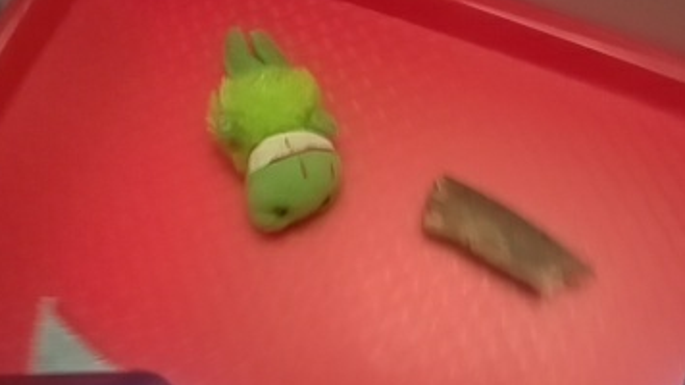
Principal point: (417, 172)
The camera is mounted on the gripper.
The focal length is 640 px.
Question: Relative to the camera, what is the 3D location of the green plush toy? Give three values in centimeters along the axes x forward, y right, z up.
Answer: (22.9, -5.3, 1.8)

